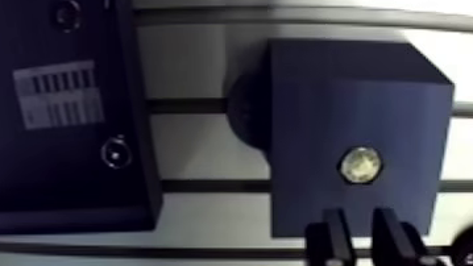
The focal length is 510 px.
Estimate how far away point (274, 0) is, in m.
0.24
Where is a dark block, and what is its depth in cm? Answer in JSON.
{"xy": [364, 95], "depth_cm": 19.4}
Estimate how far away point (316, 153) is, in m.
0.21
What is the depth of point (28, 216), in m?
0.27
